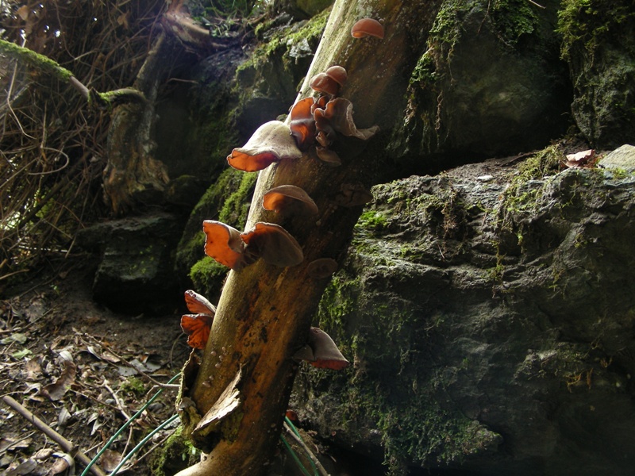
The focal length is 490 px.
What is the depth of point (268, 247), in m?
0.438
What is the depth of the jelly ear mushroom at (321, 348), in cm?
51.7
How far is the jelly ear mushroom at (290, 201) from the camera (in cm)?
44.0
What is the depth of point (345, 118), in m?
0.427
